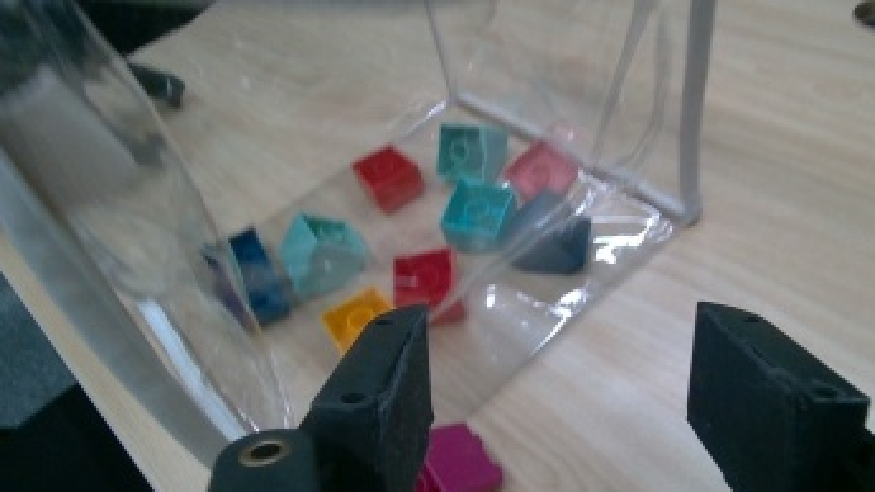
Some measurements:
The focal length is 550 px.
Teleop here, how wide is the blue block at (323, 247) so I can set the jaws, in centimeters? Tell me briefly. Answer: Edge to edge, the blue block at (323, 247) spans 4.4cm.
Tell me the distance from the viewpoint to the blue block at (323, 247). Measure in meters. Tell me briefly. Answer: The camera is separated from the blue block at (323, 247) by 0.290m.
